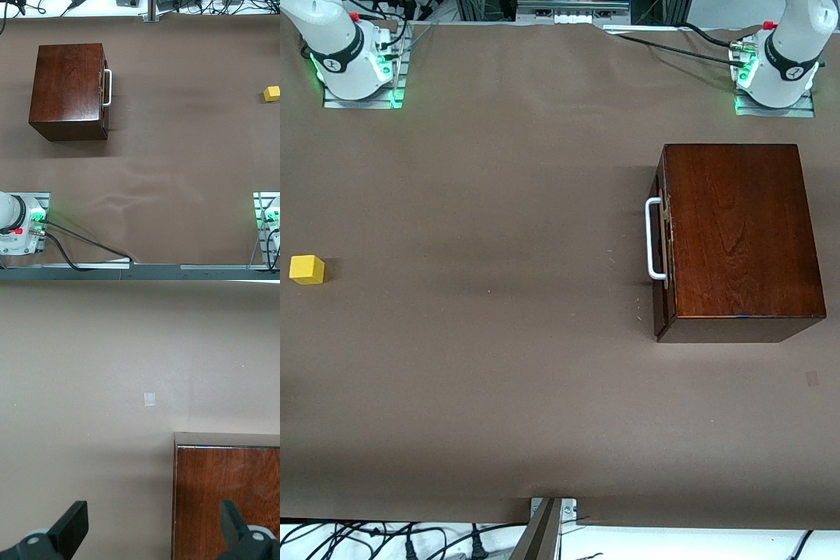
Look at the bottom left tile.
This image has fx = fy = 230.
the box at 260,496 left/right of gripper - Right.
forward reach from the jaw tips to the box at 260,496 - 15.5 cm.
